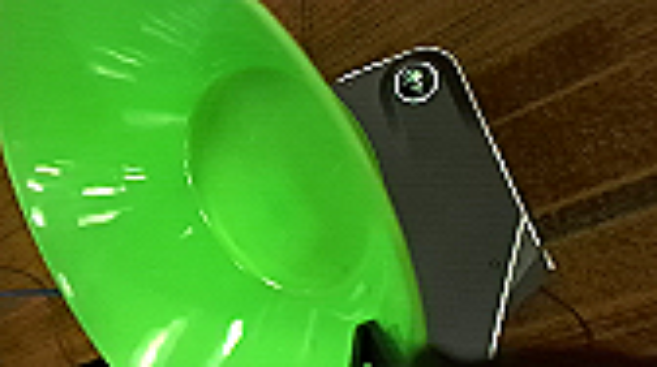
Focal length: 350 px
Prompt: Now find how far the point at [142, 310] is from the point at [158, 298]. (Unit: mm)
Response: around 9 mm

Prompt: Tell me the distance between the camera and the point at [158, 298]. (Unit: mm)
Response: around 177 mm

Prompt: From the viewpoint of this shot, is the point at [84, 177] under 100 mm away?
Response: no

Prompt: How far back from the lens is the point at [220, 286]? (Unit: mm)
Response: around 182 mm

